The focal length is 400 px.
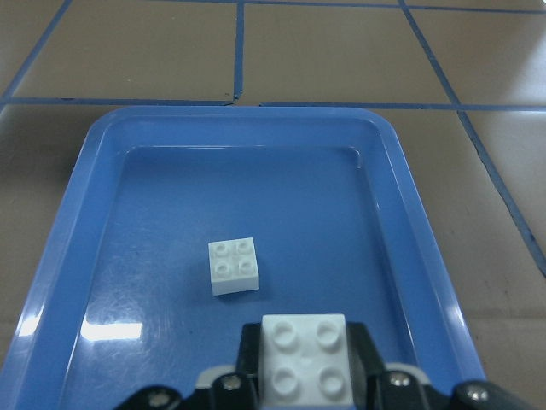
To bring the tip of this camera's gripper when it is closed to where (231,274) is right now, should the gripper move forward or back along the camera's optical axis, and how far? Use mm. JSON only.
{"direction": "forward", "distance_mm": 80}

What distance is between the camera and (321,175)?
1.063ft

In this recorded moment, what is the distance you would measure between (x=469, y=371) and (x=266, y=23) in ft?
1.415

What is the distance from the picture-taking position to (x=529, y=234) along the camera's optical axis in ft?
0.969

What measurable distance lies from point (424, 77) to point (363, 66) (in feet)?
0.213

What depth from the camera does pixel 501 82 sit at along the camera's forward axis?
1.386ft

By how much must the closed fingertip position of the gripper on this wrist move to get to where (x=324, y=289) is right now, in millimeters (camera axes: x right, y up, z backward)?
(21, 2, -99)

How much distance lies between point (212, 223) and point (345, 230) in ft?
0.322

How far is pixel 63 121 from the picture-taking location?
35.8 cm

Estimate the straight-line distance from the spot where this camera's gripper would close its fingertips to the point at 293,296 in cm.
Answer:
9.5

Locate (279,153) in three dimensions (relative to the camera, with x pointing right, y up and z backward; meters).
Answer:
(0.004, 0.044, -0.339)

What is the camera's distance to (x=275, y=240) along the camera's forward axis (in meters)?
0.283

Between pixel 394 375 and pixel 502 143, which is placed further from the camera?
pixel 502 143

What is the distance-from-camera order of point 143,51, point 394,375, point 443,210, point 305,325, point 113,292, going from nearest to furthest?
point 394,375
point 305,325
point 113,292
point 443,210
point 143,51

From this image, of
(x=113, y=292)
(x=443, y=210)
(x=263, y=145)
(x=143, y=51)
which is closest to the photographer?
(x=113, y=292)

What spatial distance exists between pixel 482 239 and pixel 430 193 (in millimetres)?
52

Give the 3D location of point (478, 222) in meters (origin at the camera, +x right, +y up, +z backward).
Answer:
(0.154, -0.013, -0.301)

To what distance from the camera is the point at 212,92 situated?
393 millimetres

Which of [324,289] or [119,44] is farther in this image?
[119,44]

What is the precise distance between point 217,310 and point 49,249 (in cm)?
10.9

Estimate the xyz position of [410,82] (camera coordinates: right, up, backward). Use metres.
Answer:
(0.143, 0.128, -0.416)

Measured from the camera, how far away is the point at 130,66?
0.418 meters

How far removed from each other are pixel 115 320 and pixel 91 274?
0.131 ft

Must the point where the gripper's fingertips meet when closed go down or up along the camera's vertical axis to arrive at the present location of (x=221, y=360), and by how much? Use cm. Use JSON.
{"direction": "down", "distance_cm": 3.1}

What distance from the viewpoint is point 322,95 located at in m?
0.396

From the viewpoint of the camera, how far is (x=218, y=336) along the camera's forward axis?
0.778 feet
